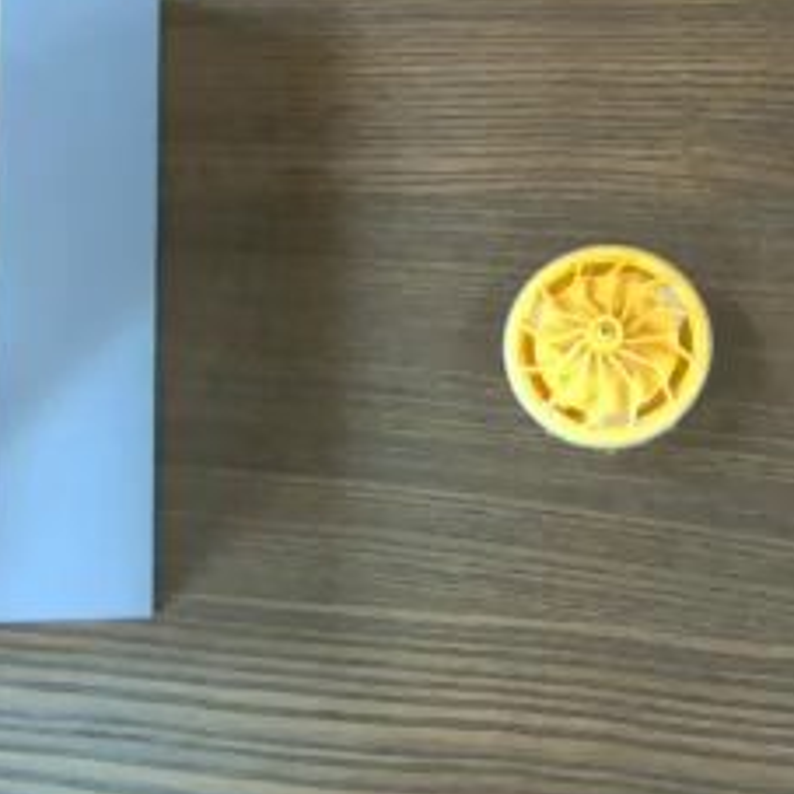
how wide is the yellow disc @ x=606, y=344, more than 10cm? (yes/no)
no
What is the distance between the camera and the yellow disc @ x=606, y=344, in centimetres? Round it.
28
